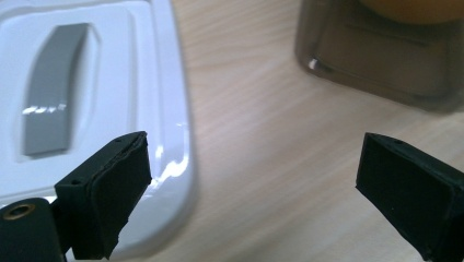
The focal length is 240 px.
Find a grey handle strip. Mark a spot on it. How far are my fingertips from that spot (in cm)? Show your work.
Where the fingertips would meet: pixel (252, 146), depth ≈ 11.4 cm
Grey handle strip: pixel (45, 111), depth ≈ 15.1 cm
Forward = object depth - fingertip depth = 15.1 - 11.4 = 3.7 cm
Right of the fingertips ≈ -12.9 cm
Down from the fingertips ≈ -2.0 cm
Distance = sqrt(forward^2 + right^2 + down^2) = sqrt(3.7^2 + (-12.9)^2 + (-2.0)^2) = 13.6 cm
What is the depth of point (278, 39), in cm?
20.6
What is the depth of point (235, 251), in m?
0.126
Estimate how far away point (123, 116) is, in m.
0.168
